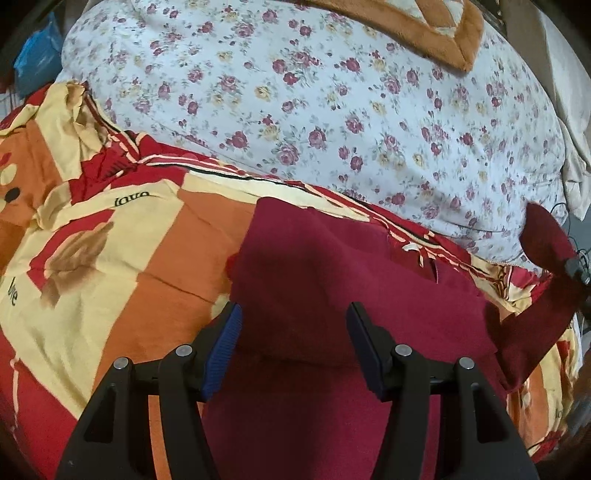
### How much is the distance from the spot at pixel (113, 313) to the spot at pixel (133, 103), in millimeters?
344

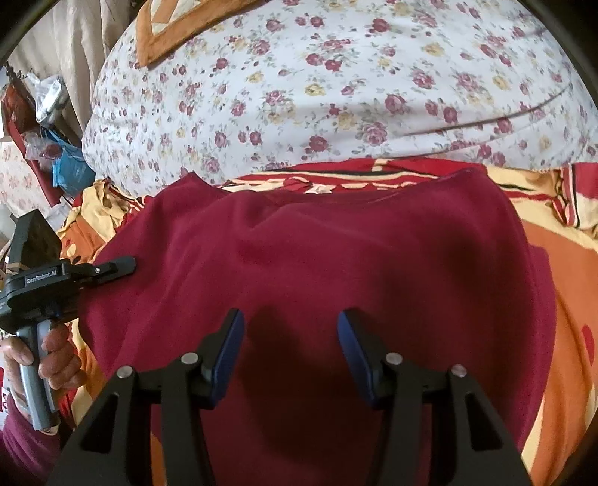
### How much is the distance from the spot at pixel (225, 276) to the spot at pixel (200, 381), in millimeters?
90

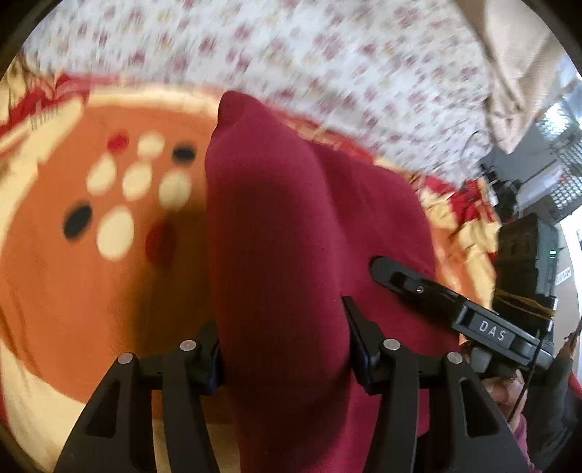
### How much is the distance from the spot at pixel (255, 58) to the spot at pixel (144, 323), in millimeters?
369

